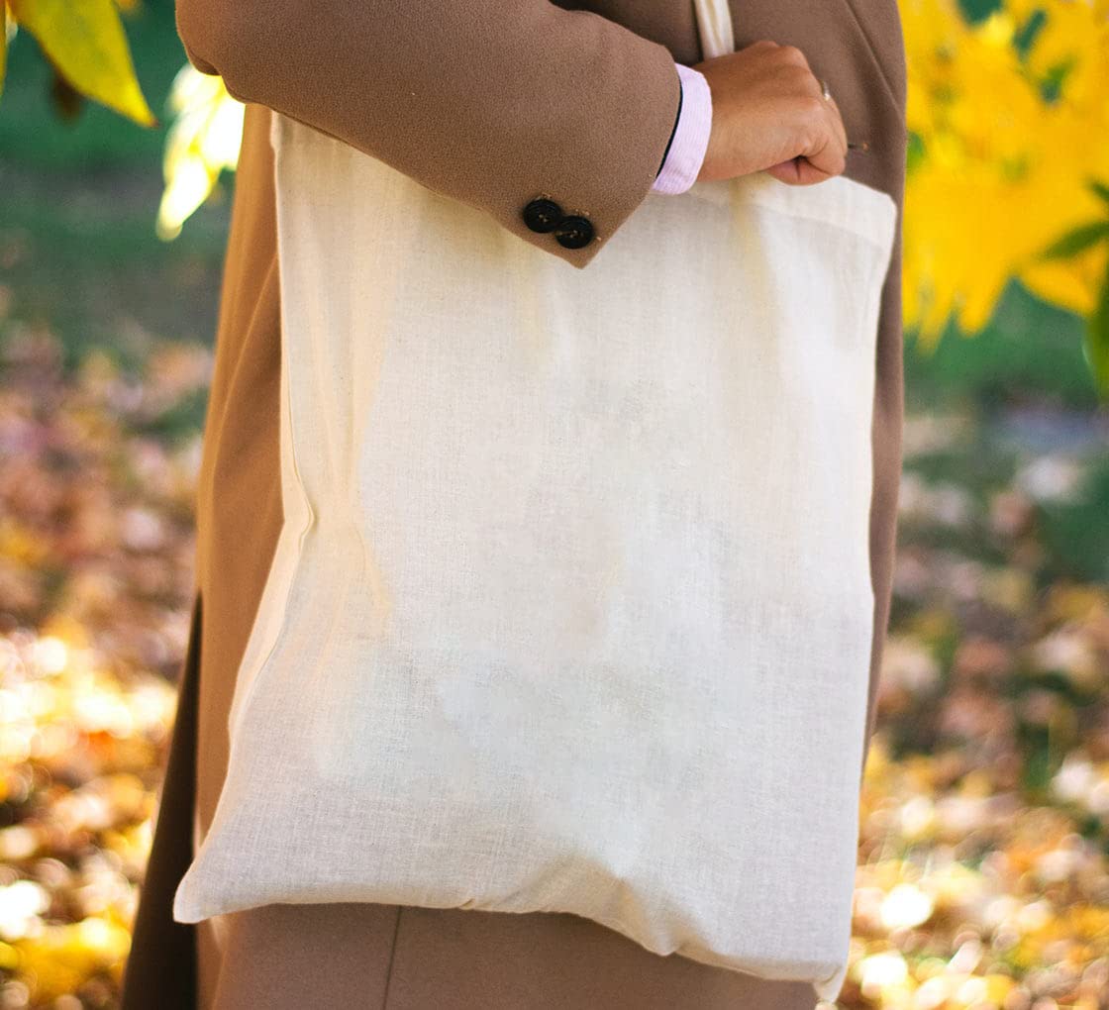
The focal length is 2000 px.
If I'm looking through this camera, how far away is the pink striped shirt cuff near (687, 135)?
108.6cm
